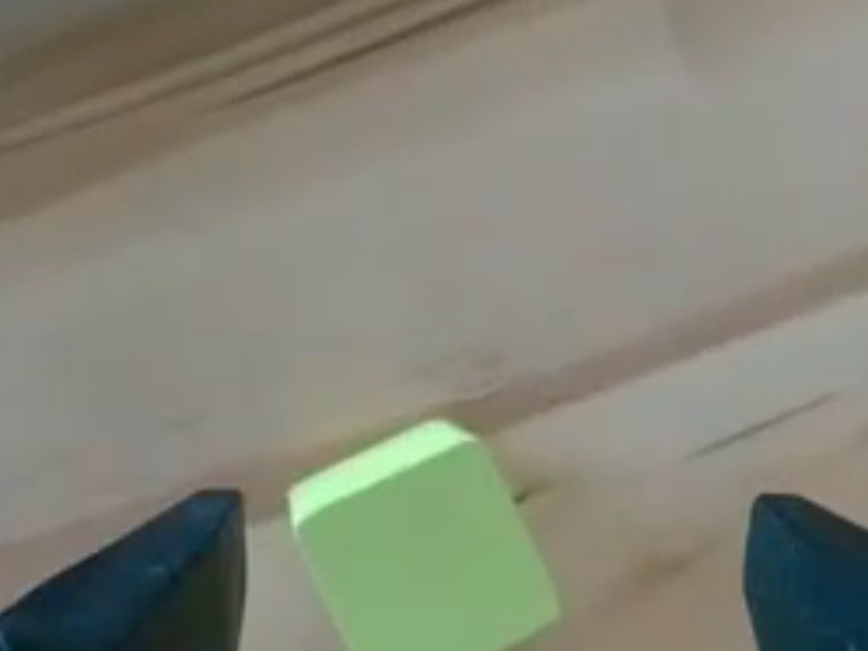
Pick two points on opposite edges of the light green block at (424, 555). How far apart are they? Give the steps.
Actual size ≈ 2.9 cm
Opposite edges: (328, 602), (517, 511)
Apparent size = √((517 − 328)² + (602 − 511)²) = 210 px
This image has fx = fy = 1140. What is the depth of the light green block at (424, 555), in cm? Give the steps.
Depth = focal length × actual size ÷ apparent size = 1140 × 2.9 ÷ 210 = 15.7 cm
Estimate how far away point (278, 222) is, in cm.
18.4
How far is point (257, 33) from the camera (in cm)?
18.2
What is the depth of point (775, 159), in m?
0.194
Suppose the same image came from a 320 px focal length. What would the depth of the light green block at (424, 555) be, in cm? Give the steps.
Depth = focal length × actual size ÷ apparent size = 320 × 2.9 ÷ 210 = 4.4 cm
